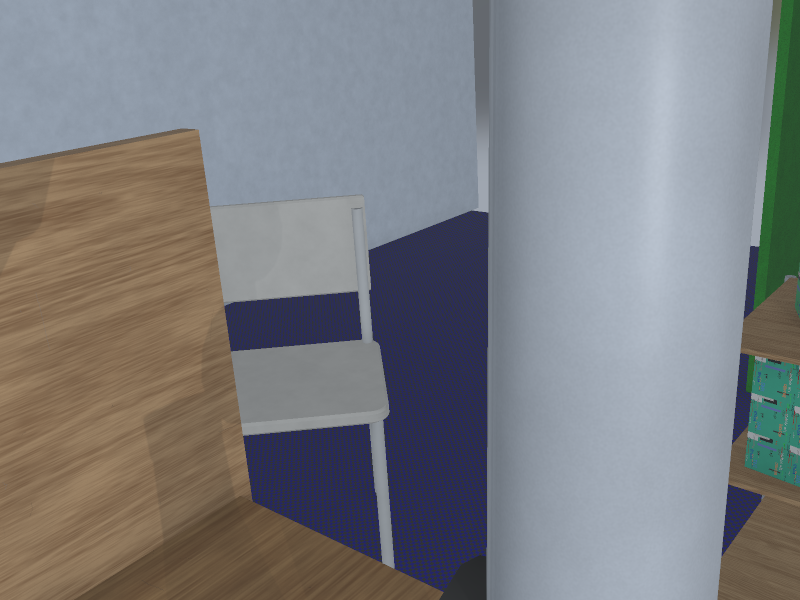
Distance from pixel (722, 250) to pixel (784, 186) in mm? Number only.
2663
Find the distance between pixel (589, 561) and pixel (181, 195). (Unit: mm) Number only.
492
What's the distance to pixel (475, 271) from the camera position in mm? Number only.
4103
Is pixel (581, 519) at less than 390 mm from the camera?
Yep.
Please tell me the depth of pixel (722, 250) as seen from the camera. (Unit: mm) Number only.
173
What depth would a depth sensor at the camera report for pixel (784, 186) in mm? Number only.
2561
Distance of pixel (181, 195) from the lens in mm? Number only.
615
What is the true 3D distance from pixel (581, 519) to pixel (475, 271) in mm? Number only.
3935
